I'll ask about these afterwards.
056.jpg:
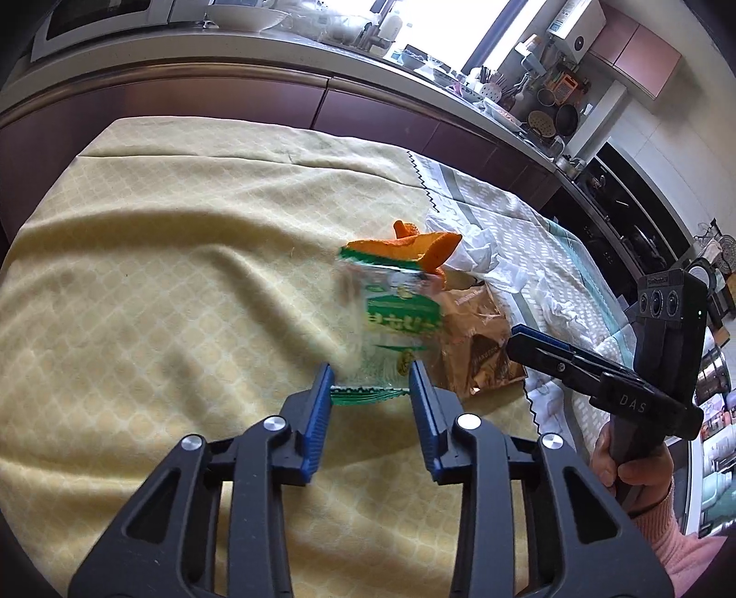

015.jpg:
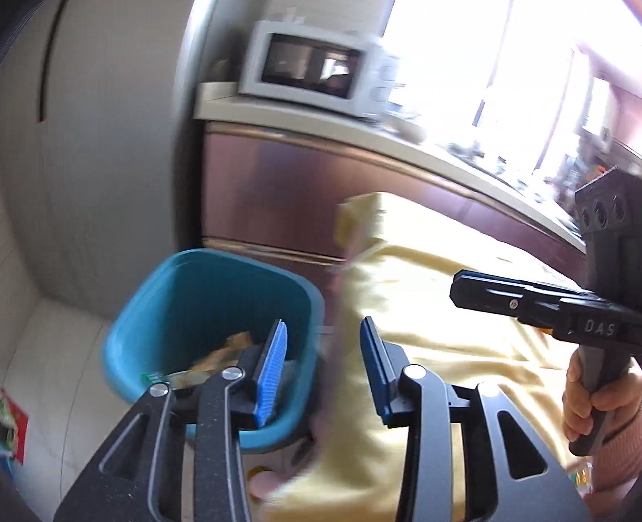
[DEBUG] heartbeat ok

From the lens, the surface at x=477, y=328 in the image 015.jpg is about 8 inches away.
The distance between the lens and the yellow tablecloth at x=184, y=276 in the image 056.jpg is 5 inches.
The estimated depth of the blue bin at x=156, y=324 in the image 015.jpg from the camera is 10 inches.
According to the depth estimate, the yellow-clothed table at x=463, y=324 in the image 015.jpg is 8 inches from the camera.
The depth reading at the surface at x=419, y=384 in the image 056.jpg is 4 inches.
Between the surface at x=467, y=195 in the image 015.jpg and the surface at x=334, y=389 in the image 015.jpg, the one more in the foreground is the surface at x=334, y=389 in the image 015.jpg.
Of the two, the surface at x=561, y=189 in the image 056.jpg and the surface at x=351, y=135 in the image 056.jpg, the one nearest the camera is the surface at x=351, y=135 in the image 056.jpg.
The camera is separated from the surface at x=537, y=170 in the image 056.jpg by 44 inches.
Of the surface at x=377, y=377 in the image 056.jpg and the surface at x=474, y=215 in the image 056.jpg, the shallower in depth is the surface at x=377, y=377 in the image 056.jpg.
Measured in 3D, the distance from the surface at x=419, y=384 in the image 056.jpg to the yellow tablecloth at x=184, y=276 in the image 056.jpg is 5 inches.
